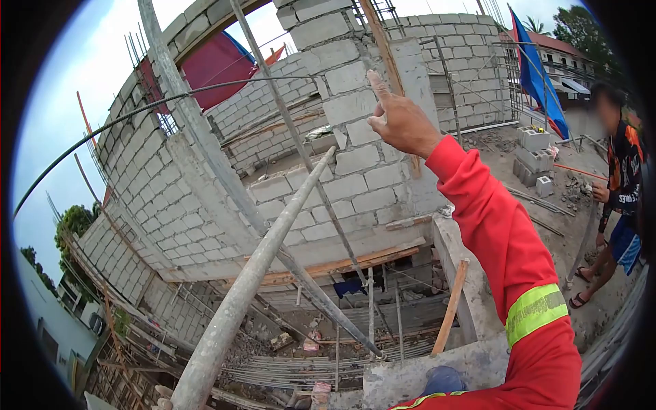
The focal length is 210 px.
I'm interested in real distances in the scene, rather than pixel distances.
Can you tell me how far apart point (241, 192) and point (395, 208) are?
5.616 ft

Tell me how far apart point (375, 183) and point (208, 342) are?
176.1 cm

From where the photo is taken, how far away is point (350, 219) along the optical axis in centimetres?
216.9

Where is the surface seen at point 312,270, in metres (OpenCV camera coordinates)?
(-0.270, 0.757, 2.559)

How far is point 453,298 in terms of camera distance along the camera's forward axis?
49.42 inches

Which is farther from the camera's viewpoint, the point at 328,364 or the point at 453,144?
the point at 328,364

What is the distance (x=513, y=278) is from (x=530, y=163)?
2.459 meters

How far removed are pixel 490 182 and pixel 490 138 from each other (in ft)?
11.830

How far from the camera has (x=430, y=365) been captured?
0.957m

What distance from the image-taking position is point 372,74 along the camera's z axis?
272mm

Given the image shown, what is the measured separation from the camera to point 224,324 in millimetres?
261

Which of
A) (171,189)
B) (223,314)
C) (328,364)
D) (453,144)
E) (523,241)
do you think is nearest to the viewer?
(523,241)

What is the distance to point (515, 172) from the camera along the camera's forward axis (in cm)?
190.8

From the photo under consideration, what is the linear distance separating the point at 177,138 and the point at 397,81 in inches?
83.43

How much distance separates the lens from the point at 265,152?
5398mm

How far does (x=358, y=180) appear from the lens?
1.833 m

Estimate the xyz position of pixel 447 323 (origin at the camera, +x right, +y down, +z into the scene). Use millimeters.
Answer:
(792, 797, 1158)

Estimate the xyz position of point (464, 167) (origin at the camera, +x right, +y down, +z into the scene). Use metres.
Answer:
(0.160, -0.052, 0.218)

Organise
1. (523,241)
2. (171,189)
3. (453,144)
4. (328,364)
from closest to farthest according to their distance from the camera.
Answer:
(523,241)
(453,144)
(171,189)
(328,364)

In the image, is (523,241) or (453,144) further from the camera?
(453,144)

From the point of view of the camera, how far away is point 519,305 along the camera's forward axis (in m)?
0.149

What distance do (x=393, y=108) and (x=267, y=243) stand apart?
0.384 meters
